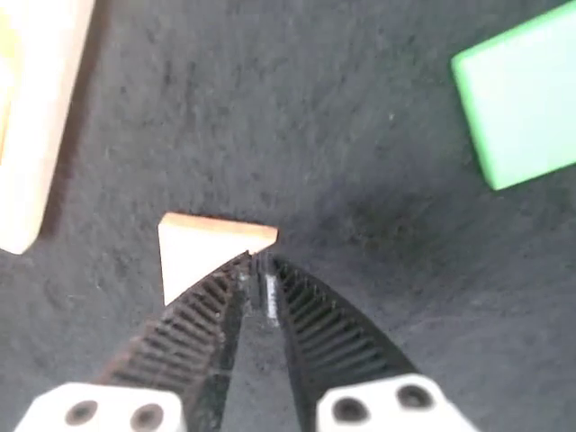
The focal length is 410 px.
I'd like the distance from the camera to point [346, 261]. Measure in inches.
Answer: 5.2in
How far away does the tan triangle @ [193, 247] sit from the point where this was shot? Measure in inches.
Answer: 5.0in
Tell me whether point [412, 49] is closer to the camera than point [130, 193]. True or false?
Answer: True
So how far away from us is point [167, 90] in this picture? Measure in inches.
Answer: 4.2in
Along the viewing direction, how far away is point [88, 276]? Measure in inches.
Answer: 5.6in
Straight-line distance, the tan triangle @ [193, 247] to point [88, 276]? Measure in inches.
Answer: 1.7in
What's the spatial distance between point [157, 129] and point [139, 125]? Measure in inches.
Answer: 0.2in
